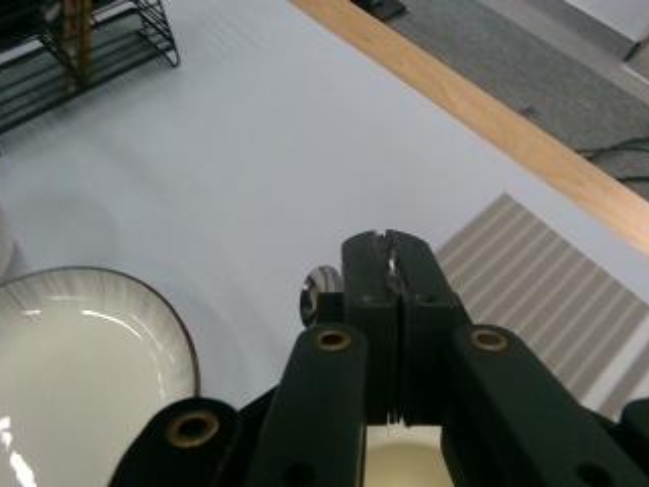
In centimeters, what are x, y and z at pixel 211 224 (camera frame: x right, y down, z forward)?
(-9.5, -1.6, 37.6)

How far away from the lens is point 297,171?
0.406 m

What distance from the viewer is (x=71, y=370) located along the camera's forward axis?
0.303 metres

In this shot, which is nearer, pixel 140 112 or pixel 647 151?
pixel 140 112

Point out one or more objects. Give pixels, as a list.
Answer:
- shiny bowl (315,285)

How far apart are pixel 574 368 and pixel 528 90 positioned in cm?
132.4

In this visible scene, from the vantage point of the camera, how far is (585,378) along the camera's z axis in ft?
1.038

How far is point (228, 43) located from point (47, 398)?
0.389 metres

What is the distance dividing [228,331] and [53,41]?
319 mm

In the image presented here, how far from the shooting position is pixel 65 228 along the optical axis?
372 mm

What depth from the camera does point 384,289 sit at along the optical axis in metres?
0.086

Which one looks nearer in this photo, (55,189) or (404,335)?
(404,335)

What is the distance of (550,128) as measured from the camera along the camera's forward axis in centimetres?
132.1

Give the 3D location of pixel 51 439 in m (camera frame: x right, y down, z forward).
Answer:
(-0.171, 0.123, 0.282)

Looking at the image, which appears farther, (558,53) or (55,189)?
(558,53)

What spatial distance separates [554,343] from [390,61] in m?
0.359

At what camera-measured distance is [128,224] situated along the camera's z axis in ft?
1.230

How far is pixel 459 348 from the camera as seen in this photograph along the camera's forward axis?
7.0 cm
